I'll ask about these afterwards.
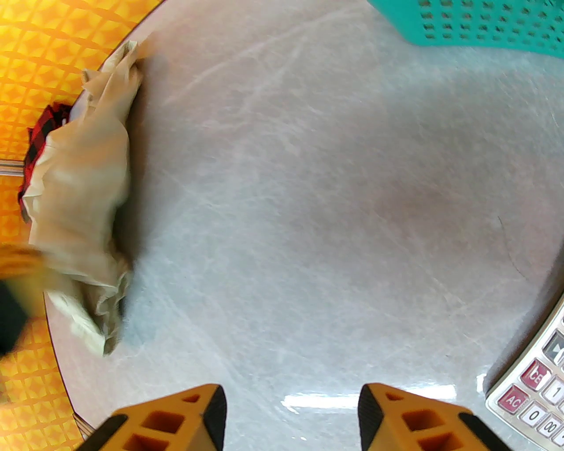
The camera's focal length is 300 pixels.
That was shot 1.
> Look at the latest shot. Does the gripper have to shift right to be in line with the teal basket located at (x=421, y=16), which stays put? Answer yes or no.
Yes.
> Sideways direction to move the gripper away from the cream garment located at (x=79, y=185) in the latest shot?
right
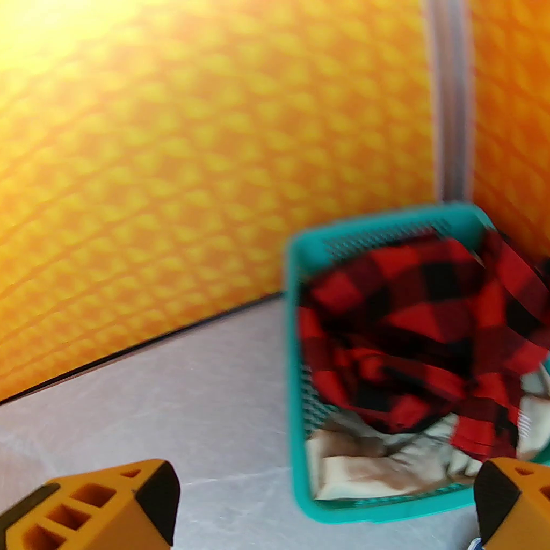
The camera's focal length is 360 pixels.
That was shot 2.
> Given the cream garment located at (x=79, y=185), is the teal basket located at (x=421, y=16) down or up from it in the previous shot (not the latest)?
up
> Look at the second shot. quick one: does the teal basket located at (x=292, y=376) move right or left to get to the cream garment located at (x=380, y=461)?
right
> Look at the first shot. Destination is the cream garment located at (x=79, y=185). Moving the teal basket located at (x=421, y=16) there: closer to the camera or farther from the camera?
farther
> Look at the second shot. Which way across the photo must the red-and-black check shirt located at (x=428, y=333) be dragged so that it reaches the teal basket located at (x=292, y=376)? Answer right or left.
left
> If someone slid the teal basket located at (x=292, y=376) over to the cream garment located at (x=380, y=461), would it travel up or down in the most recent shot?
down
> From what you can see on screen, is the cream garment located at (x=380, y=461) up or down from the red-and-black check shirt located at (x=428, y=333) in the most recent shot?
down
